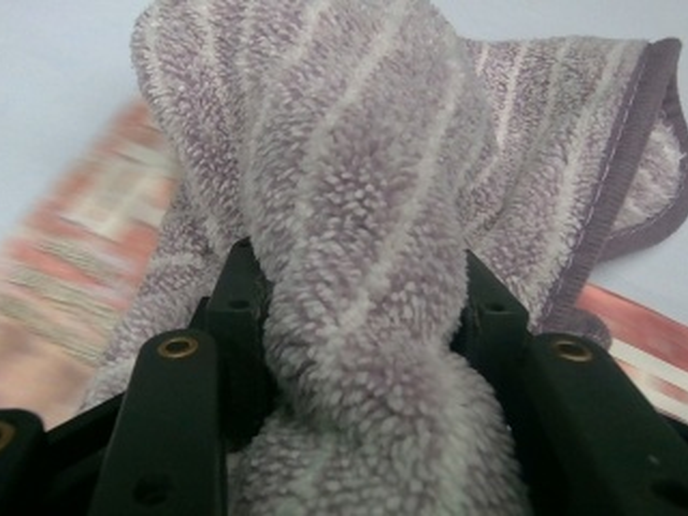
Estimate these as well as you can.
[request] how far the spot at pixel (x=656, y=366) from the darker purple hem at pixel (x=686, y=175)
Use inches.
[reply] 2.3in
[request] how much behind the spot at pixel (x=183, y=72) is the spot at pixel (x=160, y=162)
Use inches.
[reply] 1.4in
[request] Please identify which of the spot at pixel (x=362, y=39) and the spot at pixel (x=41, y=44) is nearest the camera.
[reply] The spot at pixel (x=362, y=39)
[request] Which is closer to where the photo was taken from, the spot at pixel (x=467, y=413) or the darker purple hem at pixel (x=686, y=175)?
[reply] The spot at pixel (x=467, y=413)
